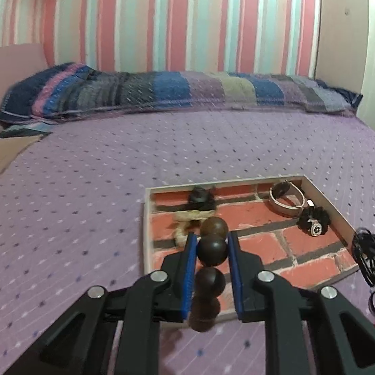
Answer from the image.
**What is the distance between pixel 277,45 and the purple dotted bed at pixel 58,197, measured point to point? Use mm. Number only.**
1739

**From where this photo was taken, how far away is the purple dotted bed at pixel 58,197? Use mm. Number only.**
408

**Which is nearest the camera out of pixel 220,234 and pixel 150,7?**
pixel 220,234

